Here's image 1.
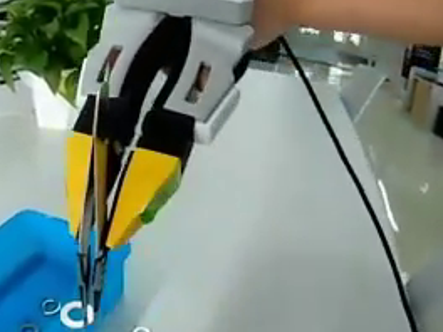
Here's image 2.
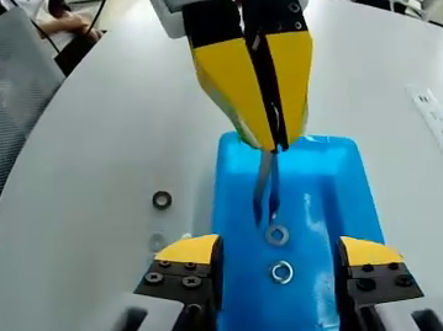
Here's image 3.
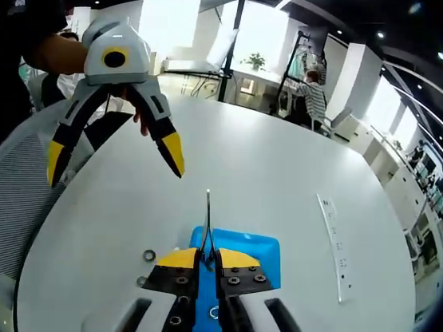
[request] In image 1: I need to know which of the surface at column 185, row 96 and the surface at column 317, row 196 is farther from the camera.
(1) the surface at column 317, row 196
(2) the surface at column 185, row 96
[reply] (1) the surface at column 317, row 196
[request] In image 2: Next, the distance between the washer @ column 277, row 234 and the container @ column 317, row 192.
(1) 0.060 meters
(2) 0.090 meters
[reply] (1) 0.060 meters
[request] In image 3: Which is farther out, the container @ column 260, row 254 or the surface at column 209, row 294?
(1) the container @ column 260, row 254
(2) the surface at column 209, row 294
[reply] (1) the container @ column 260, row 254
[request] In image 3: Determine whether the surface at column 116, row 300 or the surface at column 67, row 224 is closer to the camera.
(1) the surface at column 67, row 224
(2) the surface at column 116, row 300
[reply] (2) the surface at column 116, row 300
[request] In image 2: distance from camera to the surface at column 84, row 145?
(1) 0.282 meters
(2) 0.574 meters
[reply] (1) 0.282 meters
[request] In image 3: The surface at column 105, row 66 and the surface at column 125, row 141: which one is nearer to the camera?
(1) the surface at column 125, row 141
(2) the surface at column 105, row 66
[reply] (2) the surface at column 105, row 66
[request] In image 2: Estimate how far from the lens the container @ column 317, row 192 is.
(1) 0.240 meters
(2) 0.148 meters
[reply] (1) 0.240 meters
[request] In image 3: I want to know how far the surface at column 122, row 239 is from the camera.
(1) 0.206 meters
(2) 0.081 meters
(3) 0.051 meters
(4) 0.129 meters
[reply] (1) 0.206 meters
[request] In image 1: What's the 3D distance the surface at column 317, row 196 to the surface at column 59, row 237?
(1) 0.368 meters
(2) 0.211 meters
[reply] (1) 0.368 meters
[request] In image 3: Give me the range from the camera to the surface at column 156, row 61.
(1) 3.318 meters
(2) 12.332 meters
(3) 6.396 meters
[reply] (1) 3.318 meters
